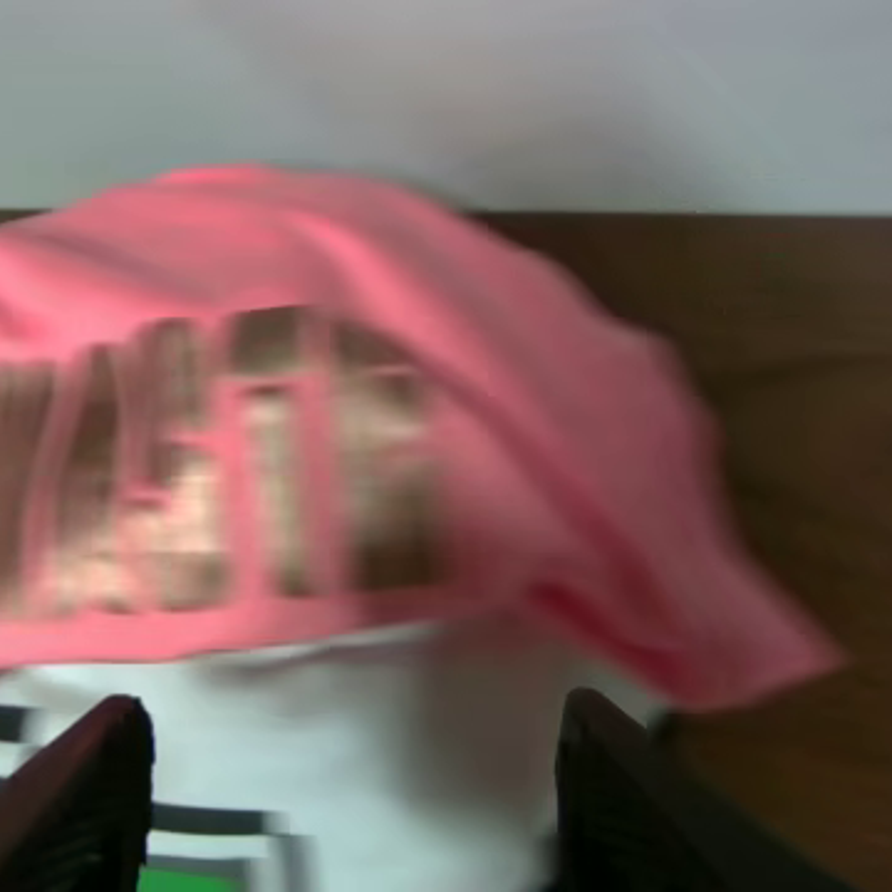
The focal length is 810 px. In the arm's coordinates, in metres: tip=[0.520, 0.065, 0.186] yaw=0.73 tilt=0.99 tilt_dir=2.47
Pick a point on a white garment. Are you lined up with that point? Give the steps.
White garment: pixel (360, 744)
Going straight down, the gripper lands at: (435, 810)
Gap right in the image: about -0.016 m
Gap up in the image: about 0.015 m
Image right, in the arm's axes = (cos(yaw), sin(yaw)) = (cos(0.73), sin(0.73)) = (0.745, 0.667)
Image up, in the arm's axes = (-sin(yaw), cos(yaw)) = (-0.667, 0.745)
Move = gap right * image right + gap up * image up = -0.016 * (0.745, 0.667) + 0.015 * (-0.667, 0.745) = (-0.022, 0.001) m
New position = tip + move = (0.520, 0.065) + (-0.022, 0.001) = (0.498, 0.066) m
Length of the move = sqrt((-0.022)^2 + 0.001^2) = 0.022 m
Lined up (within 0.02 m)? 0.022 >= 0.02, so no
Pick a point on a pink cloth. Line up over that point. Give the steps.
Pink cloth: pixel (590, 511)
Going straight down, the gripper lands at: (435, 810)
Gap right in the image: about 0.042 m
Gap up in the image: about 0.064 m
Image right, in the arm's axes = (cos(yaw), sin(yaw)) = (cos(0.73), sin(0.73)) = (0.745, 0.667)
Image up, in the arm's axes = (-sin(yaw), cos(yaw)) = (-0.667, 0.745)
Move = gap right * image right + gap up * image up = 0.042 * (0.745, 0.667) + 0.064 * (-0.667, 0.745) = (-0.011, 0.076) m
New position = tip + move = (0.520, 0.065) + (-0.011, 0.076) = (0.509, 0.141) m
Length of the move = sqrt((-0.011)^2 + 0.076^2) = 0.077 m
Lined up before moving (within 0.02 m)? 0.077 >= 0.02, so no
